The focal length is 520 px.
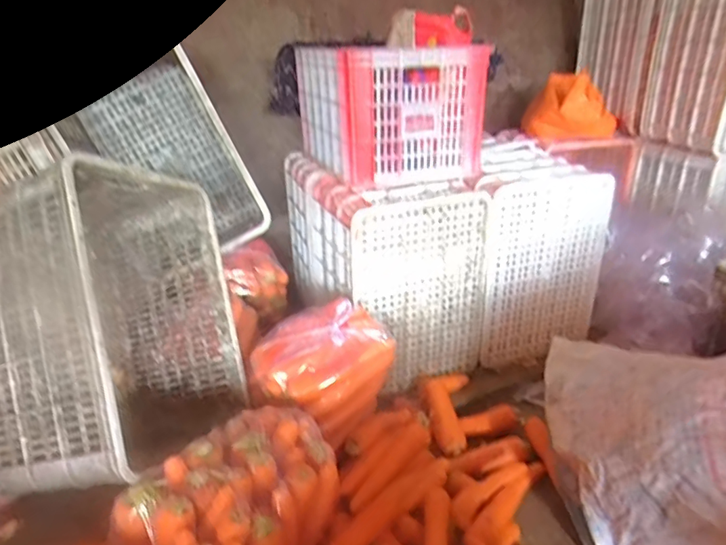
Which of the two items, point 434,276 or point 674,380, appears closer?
point 674,380

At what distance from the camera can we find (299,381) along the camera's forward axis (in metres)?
1.01

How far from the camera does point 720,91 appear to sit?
1.78 meters

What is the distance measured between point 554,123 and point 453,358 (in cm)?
106.7

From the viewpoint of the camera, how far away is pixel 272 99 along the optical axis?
1.77 meters

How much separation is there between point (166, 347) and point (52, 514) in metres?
0.39

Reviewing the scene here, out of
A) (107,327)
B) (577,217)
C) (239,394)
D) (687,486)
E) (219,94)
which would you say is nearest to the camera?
(687,486)

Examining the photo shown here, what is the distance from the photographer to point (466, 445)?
47.29 inches

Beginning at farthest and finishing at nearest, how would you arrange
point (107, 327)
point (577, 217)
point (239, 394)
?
point (577, 217), point (107, 327), point (239, 394)

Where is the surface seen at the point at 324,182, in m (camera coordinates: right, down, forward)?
(-0.096, -0.226, 1.315)

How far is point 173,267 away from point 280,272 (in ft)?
1.30

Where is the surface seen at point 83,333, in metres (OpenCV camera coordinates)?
(-0.434, 0.095, 0.812)

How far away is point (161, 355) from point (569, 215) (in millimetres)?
1074

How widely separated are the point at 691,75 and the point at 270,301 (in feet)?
5.31

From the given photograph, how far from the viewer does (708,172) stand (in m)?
1.80

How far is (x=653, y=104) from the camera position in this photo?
6.271ft

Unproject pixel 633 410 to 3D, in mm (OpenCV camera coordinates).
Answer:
(430, 219, 830)

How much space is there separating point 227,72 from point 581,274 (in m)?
1.35

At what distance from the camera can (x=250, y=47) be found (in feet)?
6.06

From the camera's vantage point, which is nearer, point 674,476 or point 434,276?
point 674,476

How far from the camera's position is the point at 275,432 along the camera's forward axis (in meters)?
0.88

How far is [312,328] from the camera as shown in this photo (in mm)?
1133

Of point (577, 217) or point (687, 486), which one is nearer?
point (687, 486)
